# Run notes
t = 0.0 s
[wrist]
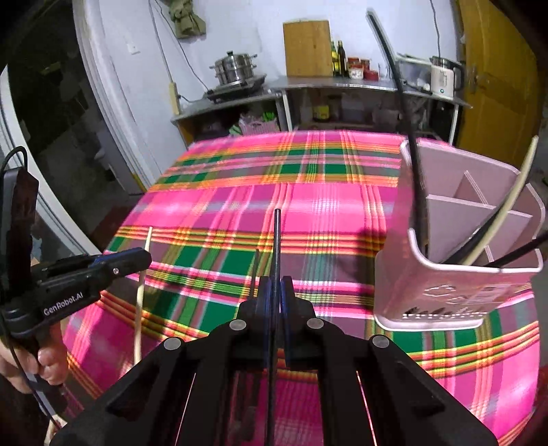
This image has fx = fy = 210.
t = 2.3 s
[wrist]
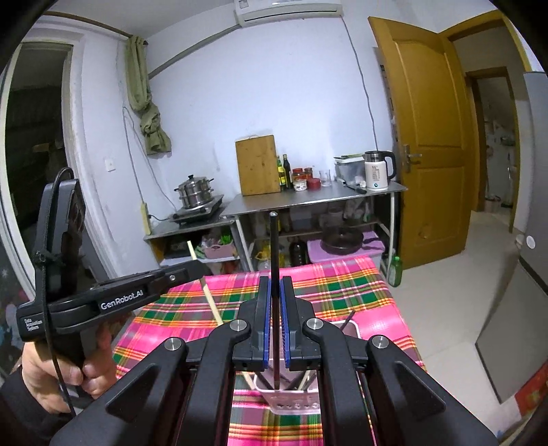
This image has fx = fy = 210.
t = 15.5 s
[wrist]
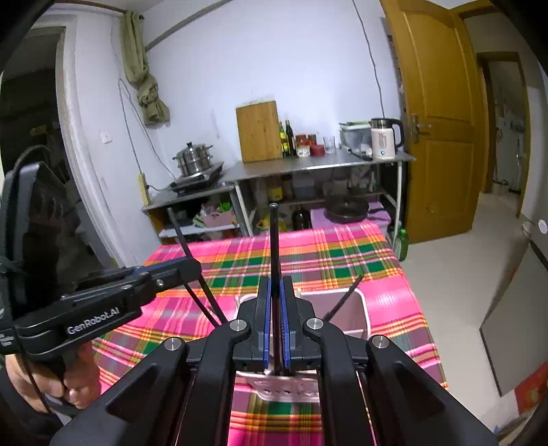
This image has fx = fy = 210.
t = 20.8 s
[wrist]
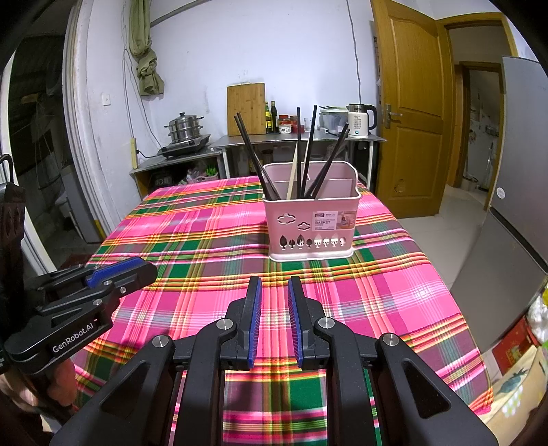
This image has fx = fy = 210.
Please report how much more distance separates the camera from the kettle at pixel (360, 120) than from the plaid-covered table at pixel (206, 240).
733 millimeters
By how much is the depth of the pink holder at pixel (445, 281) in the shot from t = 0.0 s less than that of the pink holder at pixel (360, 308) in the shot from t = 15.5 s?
117 millimeters
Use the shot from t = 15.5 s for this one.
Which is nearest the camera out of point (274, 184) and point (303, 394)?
point (303, 394)
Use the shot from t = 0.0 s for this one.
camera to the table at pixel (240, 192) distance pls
354 millimeters
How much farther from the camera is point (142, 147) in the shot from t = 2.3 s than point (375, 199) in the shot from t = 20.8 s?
882 millimeters
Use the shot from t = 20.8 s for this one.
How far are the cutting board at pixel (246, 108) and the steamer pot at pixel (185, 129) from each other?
511 millimeters
